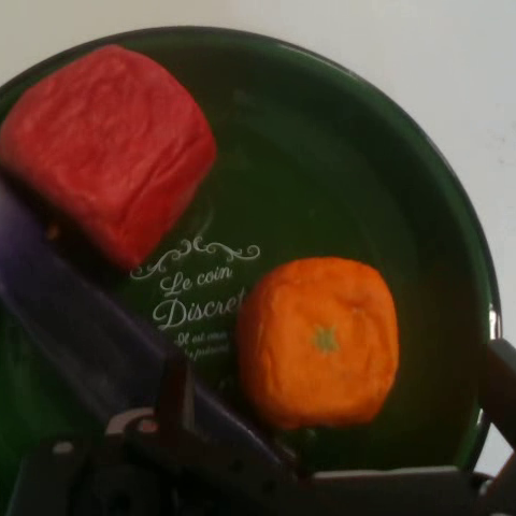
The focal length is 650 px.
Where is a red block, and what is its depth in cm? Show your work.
Location: (108, 137)
Edges: (41, 81), (186, 206)
Apparent size = √((186 − 41)² + (206 − 81)²) = 191 px
Real size ≈ 6.5 cm
Distance = focal length × real size ÷ apparent size = 650 × 6.5 ÷ 191 = 22.1 cm
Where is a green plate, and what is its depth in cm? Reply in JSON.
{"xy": [325, 171], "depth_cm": 26.7}
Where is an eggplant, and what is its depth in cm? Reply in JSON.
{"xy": [110, 355], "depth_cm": 21.8}
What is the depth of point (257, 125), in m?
0.270
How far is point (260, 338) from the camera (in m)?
0.215
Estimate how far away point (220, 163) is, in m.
0.272
